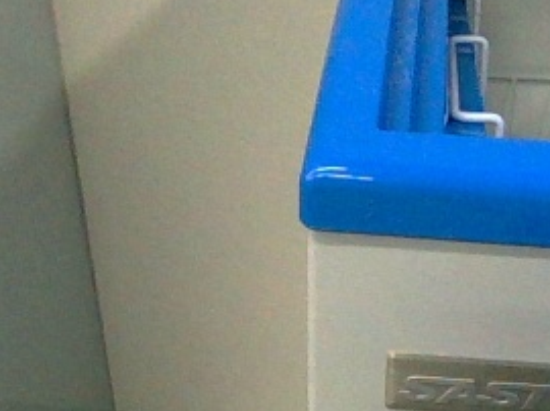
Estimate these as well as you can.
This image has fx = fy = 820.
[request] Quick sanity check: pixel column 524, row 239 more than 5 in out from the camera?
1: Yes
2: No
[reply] 1
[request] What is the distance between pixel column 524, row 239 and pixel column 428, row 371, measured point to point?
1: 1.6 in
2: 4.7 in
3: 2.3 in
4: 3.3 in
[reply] 3
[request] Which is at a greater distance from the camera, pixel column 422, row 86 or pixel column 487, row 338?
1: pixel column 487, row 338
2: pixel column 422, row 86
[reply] 2
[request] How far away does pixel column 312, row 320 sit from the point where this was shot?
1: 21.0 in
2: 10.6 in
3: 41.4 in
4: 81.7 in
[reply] 2
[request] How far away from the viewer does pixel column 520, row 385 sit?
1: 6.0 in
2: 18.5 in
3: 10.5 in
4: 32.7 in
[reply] 3
